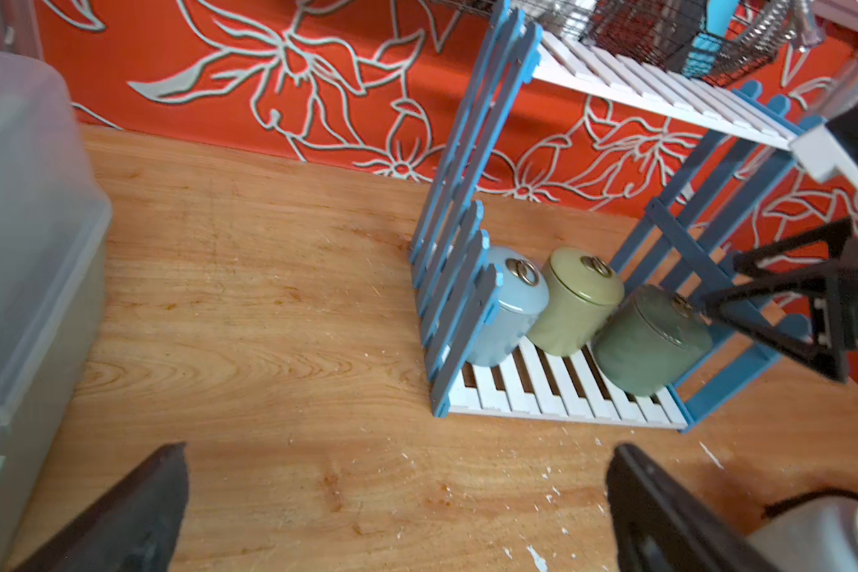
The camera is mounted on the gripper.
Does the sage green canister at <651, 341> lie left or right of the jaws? Right
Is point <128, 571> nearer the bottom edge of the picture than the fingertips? Yes
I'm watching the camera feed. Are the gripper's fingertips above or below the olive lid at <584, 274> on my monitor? Below
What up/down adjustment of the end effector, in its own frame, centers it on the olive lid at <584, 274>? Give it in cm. Down: 14.4 centimetres
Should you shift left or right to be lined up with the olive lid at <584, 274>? Right
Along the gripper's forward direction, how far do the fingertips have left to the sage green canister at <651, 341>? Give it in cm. 26.0 centimetres
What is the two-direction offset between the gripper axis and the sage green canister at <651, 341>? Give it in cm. Right: 25.5 centimetres, then down: 19.7 centimetres
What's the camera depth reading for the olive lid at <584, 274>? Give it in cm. 42.2 centimetres
